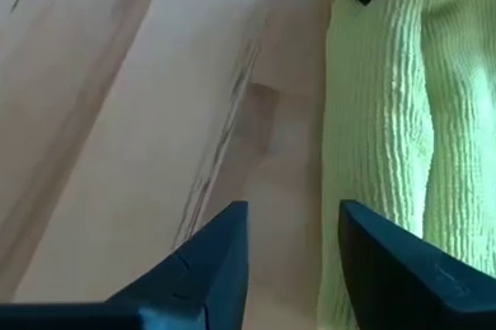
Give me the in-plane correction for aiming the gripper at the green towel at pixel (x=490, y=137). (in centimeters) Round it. right 7 centimetres / up 1 centimetre
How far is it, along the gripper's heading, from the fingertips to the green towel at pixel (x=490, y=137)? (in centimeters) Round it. approximately 4 centimetres
